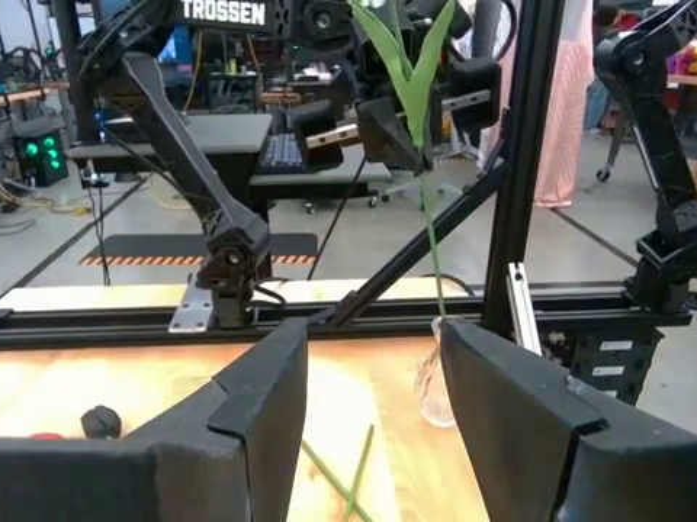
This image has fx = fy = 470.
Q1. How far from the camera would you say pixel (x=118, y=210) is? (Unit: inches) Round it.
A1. Around 149 inches

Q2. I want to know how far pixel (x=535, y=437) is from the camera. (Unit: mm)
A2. Around 67 millimetres

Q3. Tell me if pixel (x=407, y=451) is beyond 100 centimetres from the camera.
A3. No

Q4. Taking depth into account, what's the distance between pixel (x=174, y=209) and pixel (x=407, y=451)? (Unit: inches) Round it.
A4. Around 147 inches

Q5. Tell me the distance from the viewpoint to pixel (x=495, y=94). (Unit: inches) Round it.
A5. Around 17 inches

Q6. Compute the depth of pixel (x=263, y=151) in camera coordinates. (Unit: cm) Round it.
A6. Around 125 centimetres

